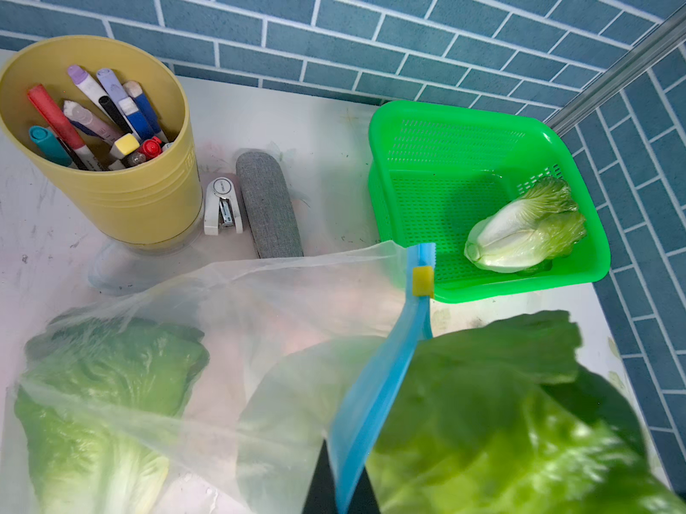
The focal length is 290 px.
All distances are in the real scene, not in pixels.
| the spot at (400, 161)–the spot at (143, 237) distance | 375 mm |
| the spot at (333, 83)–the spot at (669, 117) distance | 580 mm |
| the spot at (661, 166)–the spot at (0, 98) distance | 862 mm |
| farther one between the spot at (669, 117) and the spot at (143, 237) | The spot at (669, 117) |
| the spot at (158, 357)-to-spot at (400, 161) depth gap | 230 mm |
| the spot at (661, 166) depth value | 530 mm |
